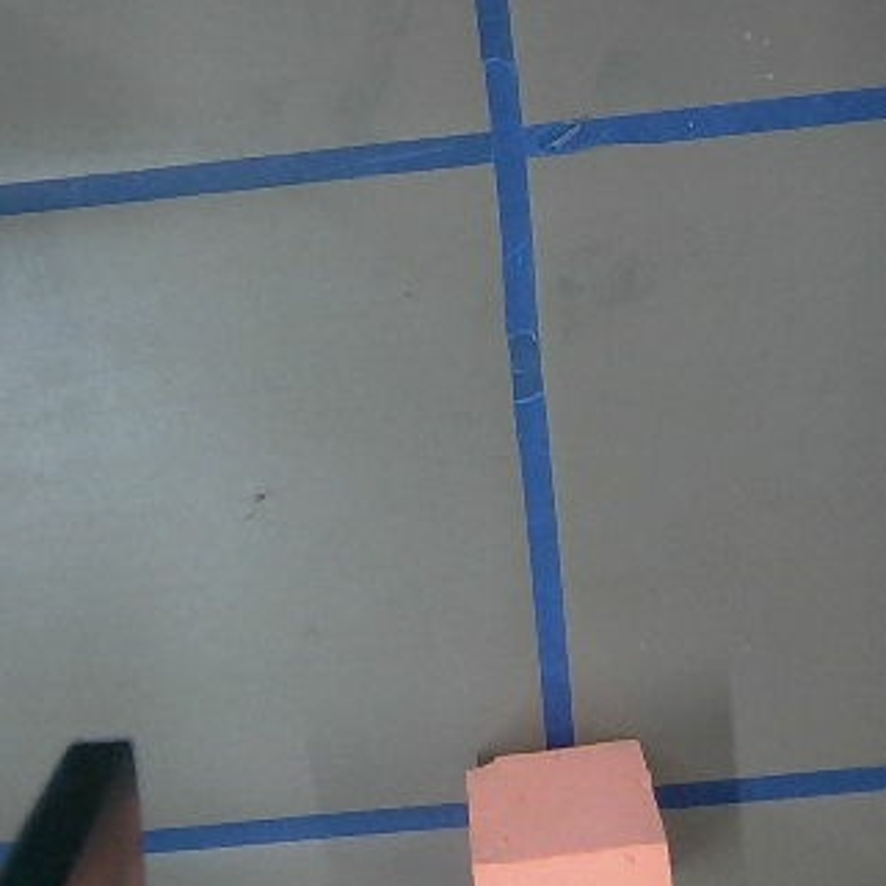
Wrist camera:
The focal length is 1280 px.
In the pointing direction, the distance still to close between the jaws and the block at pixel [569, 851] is 0.223 metres.
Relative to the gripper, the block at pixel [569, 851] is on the right.
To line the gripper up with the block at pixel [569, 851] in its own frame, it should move 0.032 metres to the right and 0.138 metres down.
